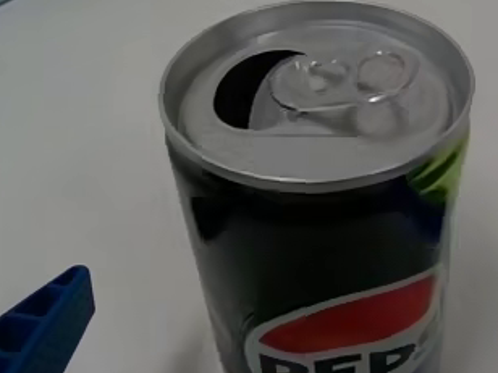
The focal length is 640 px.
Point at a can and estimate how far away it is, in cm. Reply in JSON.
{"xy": [324, 239], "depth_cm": 9.3}
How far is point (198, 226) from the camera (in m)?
0.10
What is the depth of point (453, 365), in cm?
17.3
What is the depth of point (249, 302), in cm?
10.6
